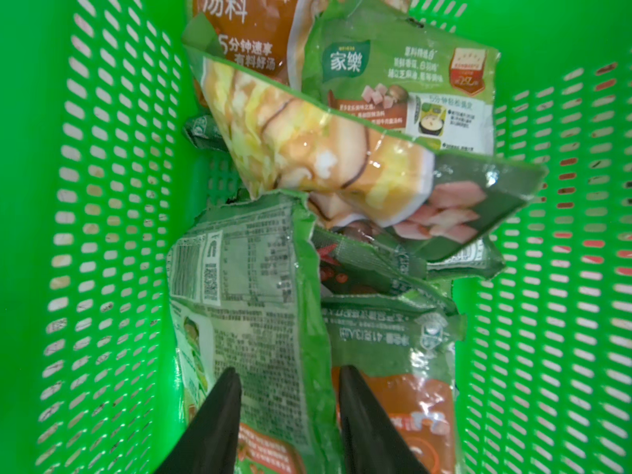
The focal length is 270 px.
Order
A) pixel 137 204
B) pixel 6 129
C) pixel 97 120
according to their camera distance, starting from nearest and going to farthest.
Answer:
pixel 6 129, pixel 97 120, pixel 137 204

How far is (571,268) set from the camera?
0.488 feet

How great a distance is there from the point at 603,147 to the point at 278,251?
0.163 m

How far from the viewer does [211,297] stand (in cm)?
11.3

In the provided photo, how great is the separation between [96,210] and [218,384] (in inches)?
3.19

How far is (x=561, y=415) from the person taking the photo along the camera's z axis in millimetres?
148

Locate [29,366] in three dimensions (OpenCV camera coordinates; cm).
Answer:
(-9.4, 4.0, 7.8)

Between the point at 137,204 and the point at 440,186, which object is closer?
the point at 440,186

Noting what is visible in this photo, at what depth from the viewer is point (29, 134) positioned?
72 mm

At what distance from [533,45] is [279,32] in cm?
14.6

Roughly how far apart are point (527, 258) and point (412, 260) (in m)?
0.080

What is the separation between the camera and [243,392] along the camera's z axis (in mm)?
106

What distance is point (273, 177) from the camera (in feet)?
0.345

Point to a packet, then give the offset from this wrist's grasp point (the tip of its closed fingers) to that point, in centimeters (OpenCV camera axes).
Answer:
(399, 82), offset (5.8, -13.3, 6.3)

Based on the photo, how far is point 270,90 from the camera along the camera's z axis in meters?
0.093

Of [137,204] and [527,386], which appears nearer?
[137,204]

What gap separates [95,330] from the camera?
10.5cm

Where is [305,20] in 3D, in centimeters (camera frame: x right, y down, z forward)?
(-0.6, -11.0, 14.1)
